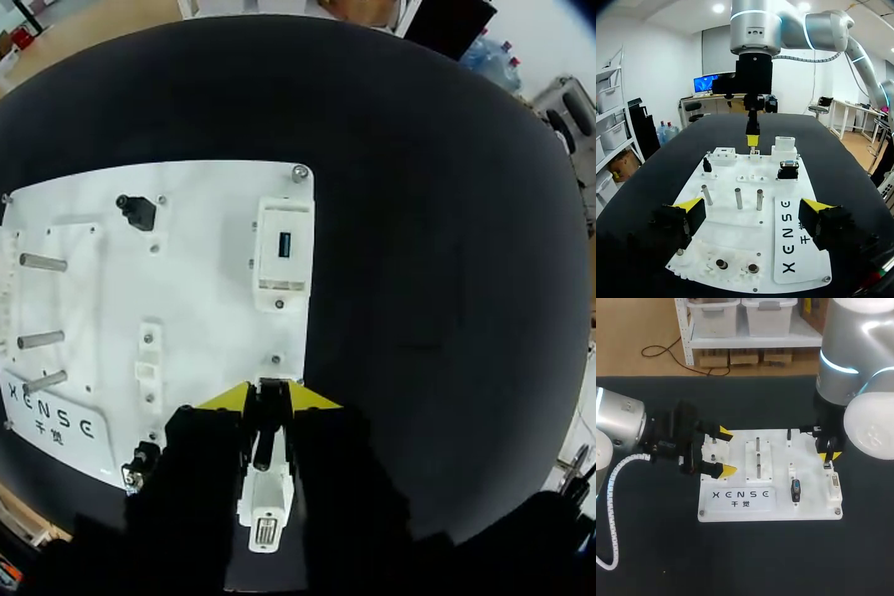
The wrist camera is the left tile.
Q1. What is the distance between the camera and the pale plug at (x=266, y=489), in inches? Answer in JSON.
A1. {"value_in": 4.3}

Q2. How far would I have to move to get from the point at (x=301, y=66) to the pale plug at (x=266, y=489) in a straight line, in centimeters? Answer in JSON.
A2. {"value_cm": 29.5}

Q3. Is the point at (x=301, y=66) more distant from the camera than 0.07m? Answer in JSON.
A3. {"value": true}

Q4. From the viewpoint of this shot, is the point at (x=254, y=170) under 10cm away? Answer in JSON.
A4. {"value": false}

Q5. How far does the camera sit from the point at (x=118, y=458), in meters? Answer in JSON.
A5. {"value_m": 0.137}

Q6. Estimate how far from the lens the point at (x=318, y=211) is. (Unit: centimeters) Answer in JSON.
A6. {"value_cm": 15.6}

